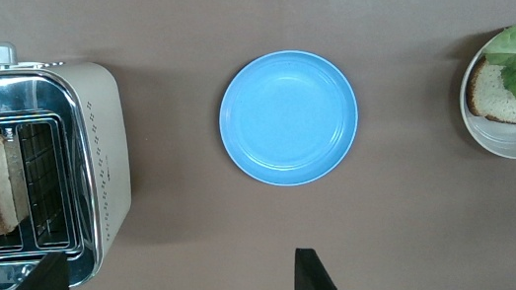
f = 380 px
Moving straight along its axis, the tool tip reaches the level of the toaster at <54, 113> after 22.7 centimetres.
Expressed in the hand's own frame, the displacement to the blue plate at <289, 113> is 12.9 centimetres right, 2.5 centimetres up and 40.4 centimetres forward.
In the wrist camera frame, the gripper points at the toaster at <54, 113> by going up.
